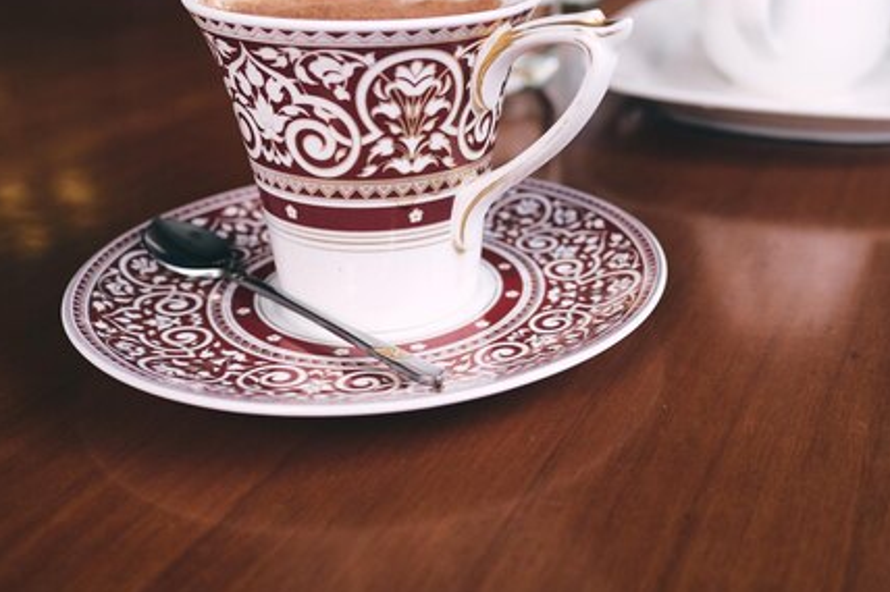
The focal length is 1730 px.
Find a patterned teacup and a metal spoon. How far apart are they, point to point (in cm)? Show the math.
Patterned teacup: at (385, 125), depth ≈ 42.9 cm
Metal spoon: at (229, 266), depth ≈ 46.2 cm
Offset across the image ≈ 5.9 cm
Depth offset = 46.2 − 42.9 = 3.3 cm
Total distance = √(offset across the image² + depth offset²) = √(5.9² + 3.3²) = 6.8 cm
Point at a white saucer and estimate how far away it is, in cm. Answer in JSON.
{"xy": [296, 374], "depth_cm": 41.7}
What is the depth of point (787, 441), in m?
0.417
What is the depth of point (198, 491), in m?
0.395
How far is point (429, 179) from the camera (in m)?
0.440
